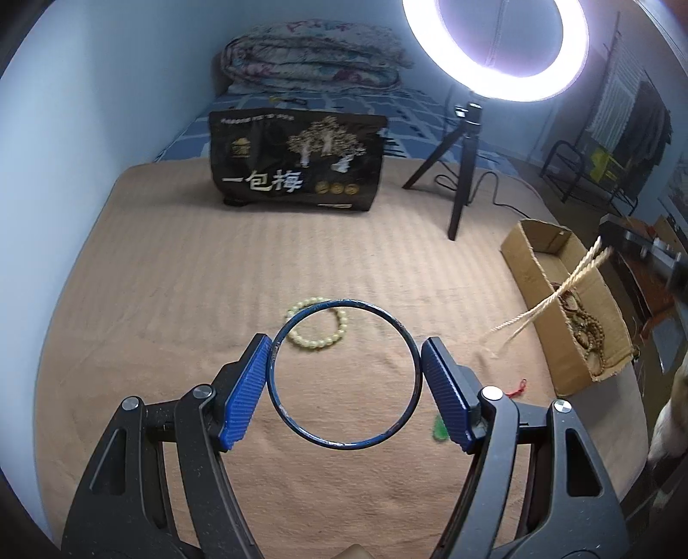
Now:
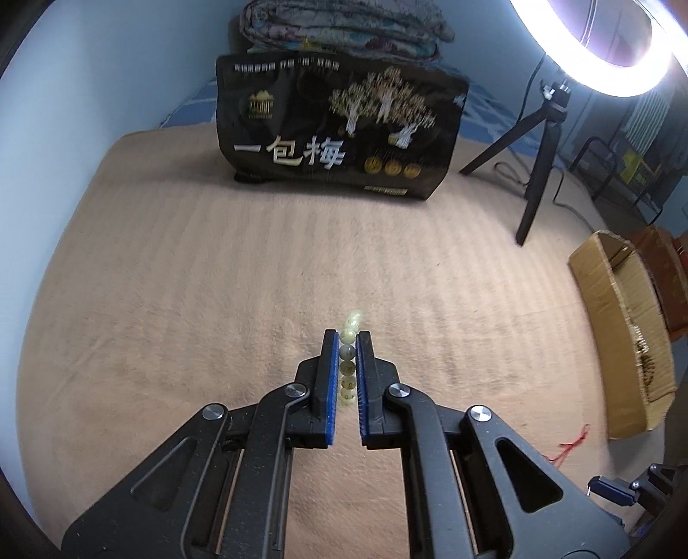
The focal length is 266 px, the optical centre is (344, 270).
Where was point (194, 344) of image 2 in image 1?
[197, 312]
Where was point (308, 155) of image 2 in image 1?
[275, 183]
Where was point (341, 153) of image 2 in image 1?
[299, 180]
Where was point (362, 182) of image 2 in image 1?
[316, 200]
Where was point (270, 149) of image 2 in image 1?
[248, 180]
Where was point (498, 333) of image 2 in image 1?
[422, 302]
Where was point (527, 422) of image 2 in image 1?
hidden
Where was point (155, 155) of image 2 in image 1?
[159, 184]
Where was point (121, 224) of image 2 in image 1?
[137, 237]
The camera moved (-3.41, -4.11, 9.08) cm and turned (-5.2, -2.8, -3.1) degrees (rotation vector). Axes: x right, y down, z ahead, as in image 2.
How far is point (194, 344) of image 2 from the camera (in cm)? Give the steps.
In image 1: (197, 312)
Lens distortion: too large to triangulate
Estimated depth ≈ 16.9 cm
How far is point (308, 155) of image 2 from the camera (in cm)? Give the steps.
In image 1: (275, 183)
Lens distortion: too large to triangulate
Estimated depth ≈ 23.9 cm
